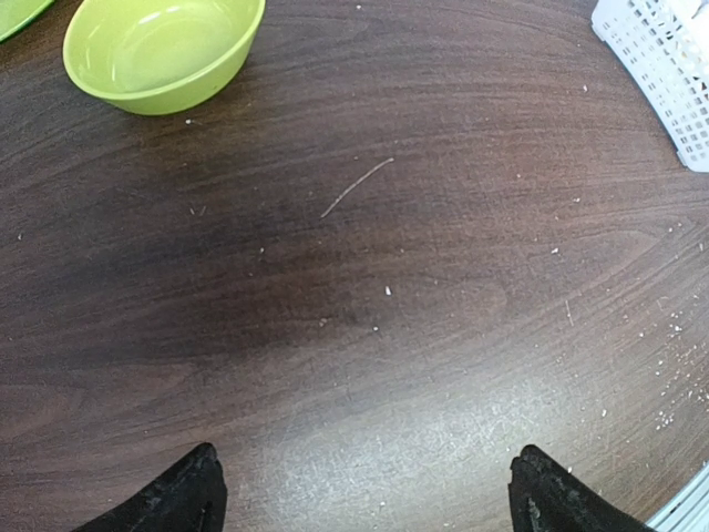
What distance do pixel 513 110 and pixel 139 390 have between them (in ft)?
0.980

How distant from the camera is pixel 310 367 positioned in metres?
0.192

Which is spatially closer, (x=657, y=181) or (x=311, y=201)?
(x=311, y=201)

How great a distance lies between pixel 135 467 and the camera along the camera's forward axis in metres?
0.166

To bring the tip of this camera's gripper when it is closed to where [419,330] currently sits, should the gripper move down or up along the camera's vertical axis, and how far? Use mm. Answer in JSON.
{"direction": "up", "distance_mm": 23}

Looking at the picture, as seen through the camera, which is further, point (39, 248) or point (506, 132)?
point (506, 132)

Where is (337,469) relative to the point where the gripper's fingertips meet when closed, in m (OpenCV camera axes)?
(-0.016, 0.054, 0.097)

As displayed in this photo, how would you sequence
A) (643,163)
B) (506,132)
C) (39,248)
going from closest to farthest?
1. (39,248)
2. (506,132)
3. (643,163)

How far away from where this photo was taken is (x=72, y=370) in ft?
0.536

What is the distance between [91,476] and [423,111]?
0.305m

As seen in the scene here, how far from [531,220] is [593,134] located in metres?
0.112

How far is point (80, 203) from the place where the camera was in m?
0.172

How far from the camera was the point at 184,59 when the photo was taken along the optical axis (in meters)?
0.182

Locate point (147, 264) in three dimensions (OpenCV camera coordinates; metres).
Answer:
(-0.117, -0.007, 0.179)

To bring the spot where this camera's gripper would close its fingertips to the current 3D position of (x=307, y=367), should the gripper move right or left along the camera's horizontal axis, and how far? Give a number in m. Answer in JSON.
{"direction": "left", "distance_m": 0.031}

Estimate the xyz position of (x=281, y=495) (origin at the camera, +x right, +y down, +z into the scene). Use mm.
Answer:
(-46, 123, 182)

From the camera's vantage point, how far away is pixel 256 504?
0.179 meters

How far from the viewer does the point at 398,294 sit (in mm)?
205

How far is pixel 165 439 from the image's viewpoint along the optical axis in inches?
6.77

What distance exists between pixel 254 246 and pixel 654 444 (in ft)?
1.197

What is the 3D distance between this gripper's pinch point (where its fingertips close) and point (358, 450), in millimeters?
109

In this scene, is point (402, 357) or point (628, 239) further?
point (628, 239)

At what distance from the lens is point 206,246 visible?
186 millimetres

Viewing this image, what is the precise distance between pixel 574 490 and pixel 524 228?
0.189 m

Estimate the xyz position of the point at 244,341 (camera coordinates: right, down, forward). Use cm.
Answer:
(-6.2, 3.4, 18.6)

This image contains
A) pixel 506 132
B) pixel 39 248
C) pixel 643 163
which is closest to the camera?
pixel 39 248

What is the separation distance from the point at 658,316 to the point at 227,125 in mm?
358
